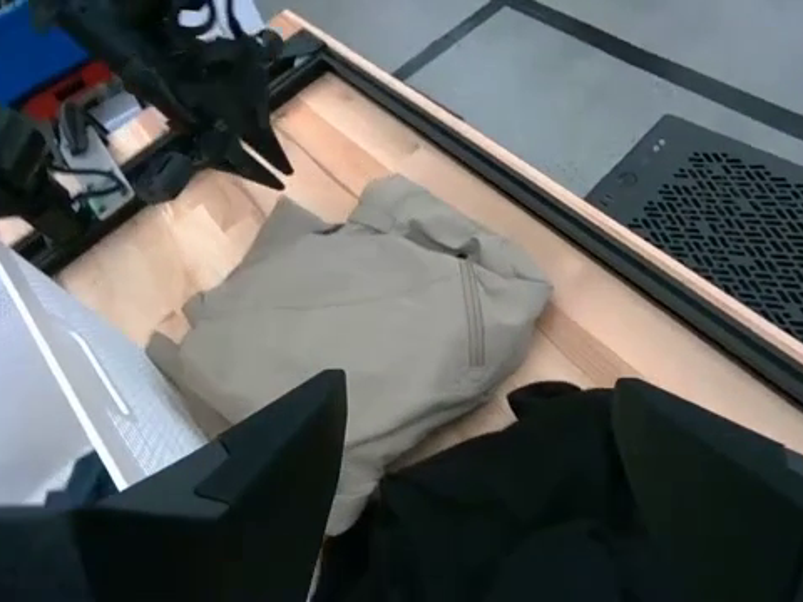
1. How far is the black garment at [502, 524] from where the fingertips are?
around 21.6 centimetres
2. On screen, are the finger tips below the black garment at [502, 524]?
no
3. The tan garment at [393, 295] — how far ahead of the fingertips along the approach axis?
around 30.7 centimetres
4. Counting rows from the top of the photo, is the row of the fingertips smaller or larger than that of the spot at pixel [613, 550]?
smaller
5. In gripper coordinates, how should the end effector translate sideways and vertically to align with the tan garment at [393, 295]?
4.1 centimetres left, 8.8 centimetres down
